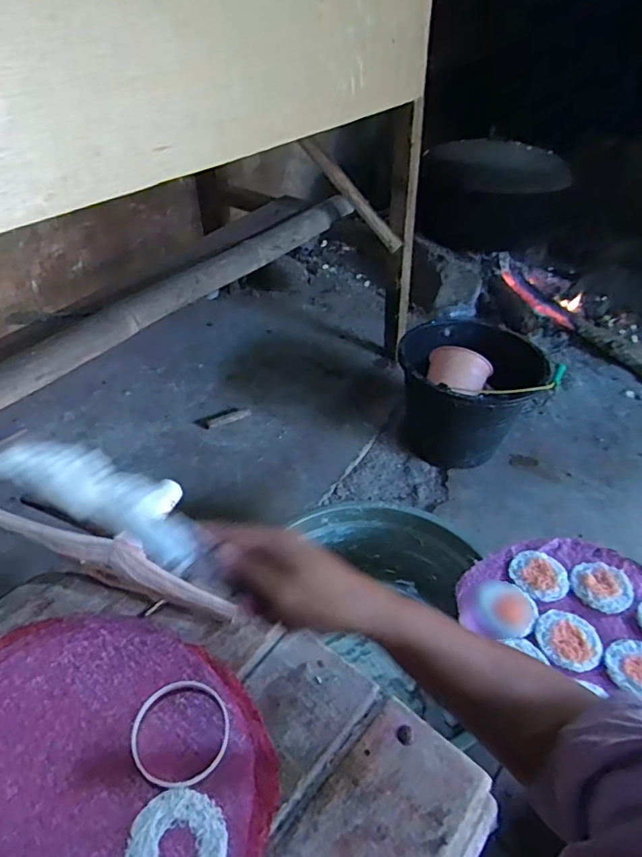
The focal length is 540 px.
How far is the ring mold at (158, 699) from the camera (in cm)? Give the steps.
Endpoints: (181, 680), (181, 787)
True span ≈ 10.2 cm
Span in the image = 787 - 680 = 107 px
Depth = focal length × true span / span in the image = 540 × 10.2 / 107 = 51.5 cm
